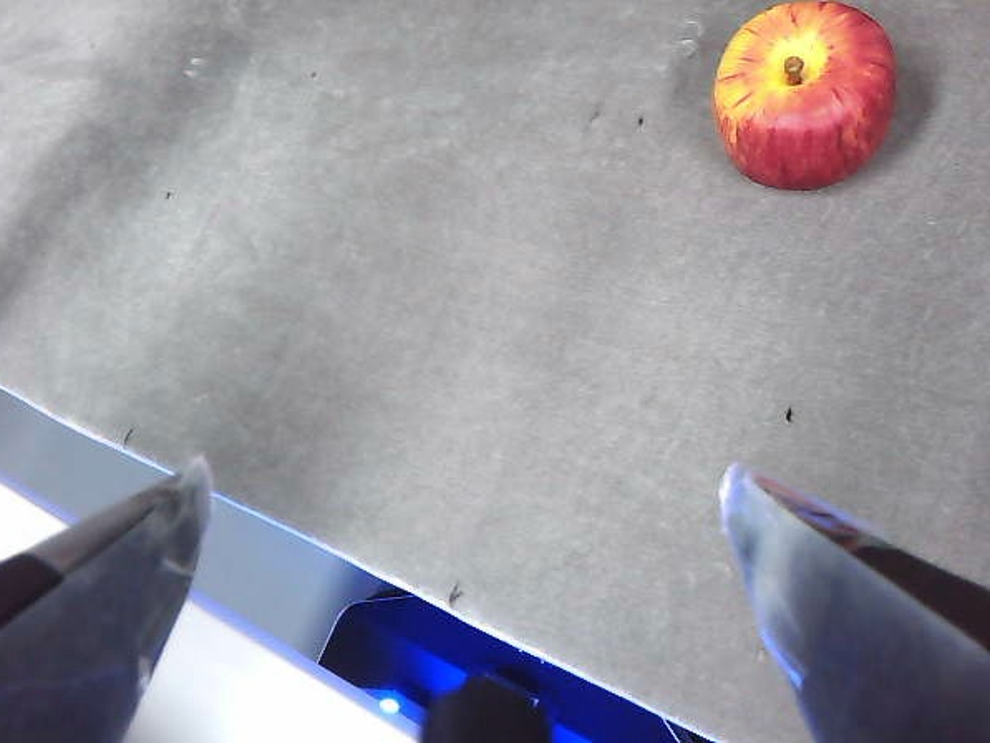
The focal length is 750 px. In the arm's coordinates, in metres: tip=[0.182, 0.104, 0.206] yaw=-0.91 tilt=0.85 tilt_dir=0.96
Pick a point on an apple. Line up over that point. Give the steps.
Apple: pixel (803, 93)
Going straight down, the gripper lands at: (623, 598)
Error right in the image ≈ 0.092 m
Error up in the image ≈ 0.175 m
Image right, in the arm's axes = (cos(yaw), sin(yaw)) = (cos(-0.91), sin(-0.91)) = (0.614, -0.790)
Image up, in the arm's axes = (-sin(yaw), cos(yaw)) = (0.790, 0.614)
Move = error right · image right + error up · image up = 0.092 · (0.614, -0.790) + 0.175 · (0.790, 0.614) = (0.195, 0.035) m
New position = tip + move = (0.182, 0.104) + (0.195, 0.035) = (0.377, 0.139) m
Length of the move = √(0.195² + 0.035²) = 0.198 m
Already lined up (within 0.02 m)? 0.198 ≥ 0.02, so no
